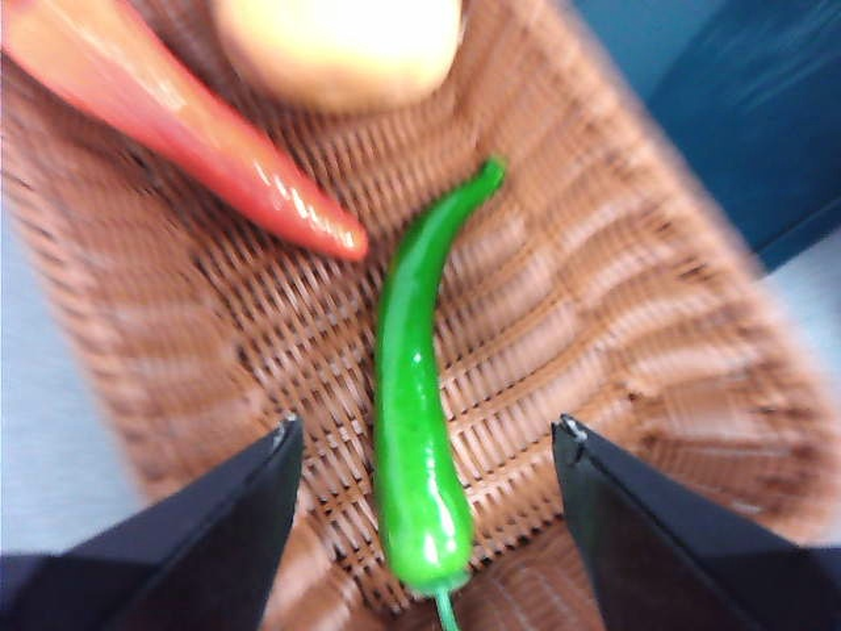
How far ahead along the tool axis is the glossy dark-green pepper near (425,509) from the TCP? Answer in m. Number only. 0.047
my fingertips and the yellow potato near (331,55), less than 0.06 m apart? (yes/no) No
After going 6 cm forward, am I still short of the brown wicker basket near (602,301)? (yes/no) Yes
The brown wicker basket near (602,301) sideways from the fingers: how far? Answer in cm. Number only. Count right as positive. 6.8
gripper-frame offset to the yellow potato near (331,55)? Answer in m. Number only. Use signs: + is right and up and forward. (-0.035, 0.084, 0.119)
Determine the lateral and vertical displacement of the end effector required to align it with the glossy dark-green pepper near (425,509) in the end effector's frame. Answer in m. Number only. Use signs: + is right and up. (-0.002, -0.057)
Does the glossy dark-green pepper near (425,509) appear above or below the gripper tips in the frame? Below
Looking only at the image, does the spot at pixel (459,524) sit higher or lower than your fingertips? Lower
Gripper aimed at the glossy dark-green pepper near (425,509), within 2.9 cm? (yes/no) No
